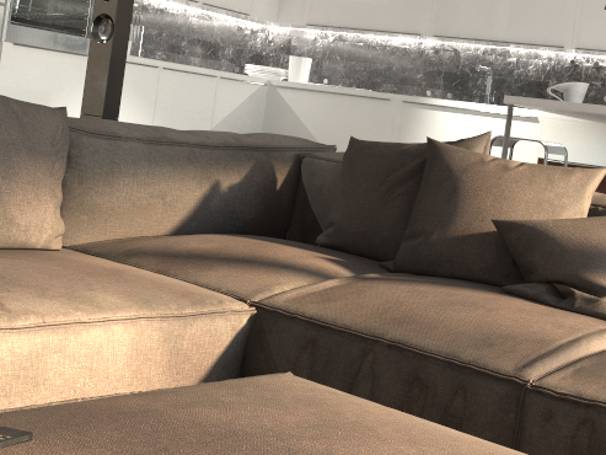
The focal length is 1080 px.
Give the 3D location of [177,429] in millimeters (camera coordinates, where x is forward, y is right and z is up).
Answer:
(1208, -131, -214)

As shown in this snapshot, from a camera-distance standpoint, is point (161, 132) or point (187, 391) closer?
point (187, 391)

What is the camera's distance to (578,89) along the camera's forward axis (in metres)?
5.53

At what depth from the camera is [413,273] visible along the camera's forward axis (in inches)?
104

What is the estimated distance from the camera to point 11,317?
1.89 metres

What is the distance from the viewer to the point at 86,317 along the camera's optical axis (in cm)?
199

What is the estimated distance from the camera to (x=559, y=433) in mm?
1765

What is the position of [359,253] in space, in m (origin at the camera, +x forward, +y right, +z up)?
(2.86, 0.15, -0.07)

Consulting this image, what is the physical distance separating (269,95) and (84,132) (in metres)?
5.58

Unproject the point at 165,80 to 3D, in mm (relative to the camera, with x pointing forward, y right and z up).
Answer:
(7385, -919, 992)

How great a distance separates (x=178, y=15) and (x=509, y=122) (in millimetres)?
3672

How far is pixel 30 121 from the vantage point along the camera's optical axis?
248 cm

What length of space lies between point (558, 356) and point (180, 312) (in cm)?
72

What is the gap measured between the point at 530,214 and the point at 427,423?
1192 millimetres

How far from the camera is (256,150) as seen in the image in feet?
10.6

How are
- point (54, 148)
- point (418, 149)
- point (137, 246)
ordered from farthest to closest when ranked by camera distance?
1. point (418, 149)
2. point (137, 246)
3. point (54, 148)

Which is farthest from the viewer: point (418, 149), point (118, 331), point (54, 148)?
point (418, 149)

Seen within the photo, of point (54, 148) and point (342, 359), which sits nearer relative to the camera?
point (342, 359)

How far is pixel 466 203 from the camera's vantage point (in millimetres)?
2615

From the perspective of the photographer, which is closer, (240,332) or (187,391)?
(187,391)

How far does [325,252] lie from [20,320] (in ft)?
3.29

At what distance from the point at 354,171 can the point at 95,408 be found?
5.69ft

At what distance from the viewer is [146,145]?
2.95 metres
